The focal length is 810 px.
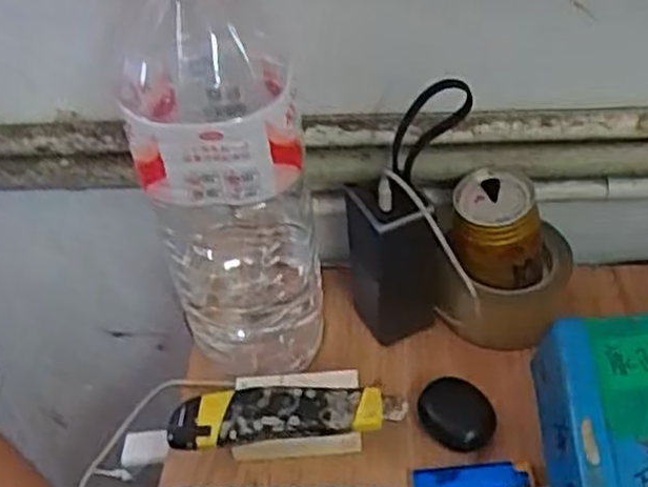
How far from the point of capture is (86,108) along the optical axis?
59.2 cm

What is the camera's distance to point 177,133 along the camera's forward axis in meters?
0.464

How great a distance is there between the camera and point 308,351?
2.073 ft

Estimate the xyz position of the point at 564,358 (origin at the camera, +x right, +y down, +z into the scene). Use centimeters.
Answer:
(13.8, 6.6, 45.2)

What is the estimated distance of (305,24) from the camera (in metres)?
0.625

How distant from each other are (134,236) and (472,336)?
0.292m

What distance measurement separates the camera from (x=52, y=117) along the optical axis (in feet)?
2.003

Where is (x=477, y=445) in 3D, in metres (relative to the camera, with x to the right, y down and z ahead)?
(0.107, 0.141, 0.557)

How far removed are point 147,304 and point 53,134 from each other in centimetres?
21.0

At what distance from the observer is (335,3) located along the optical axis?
22.34 inches

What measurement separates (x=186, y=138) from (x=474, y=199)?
0.736ft

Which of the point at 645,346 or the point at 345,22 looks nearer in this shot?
the point at 645,346

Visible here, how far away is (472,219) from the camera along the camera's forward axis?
57.0 cm

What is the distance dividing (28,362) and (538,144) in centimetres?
55.6

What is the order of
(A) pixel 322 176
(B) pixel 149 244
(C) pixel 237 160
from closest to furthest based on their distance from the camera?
(C) pixel 237 160, (A) pixel 322 176, (B) pixel 149 244

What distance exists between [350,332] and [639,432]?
27.3 cm

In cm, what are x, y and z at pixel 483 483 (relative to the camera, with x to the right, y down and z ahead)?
(10.7, 16.1, 53.3)

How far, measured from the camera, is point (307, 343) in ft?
2.063

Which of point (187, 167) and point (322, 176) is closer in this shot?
point (187, 167)

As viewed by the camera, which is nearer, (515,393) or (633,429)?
(633,429)

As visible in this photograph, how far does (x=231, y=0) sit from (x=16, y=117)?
0.728 feet

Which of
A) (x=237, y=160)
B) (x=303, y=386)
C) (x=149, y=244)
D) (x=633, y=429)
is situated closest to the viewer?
(x=633, y=429)

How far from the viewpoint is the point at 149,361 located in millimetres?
829
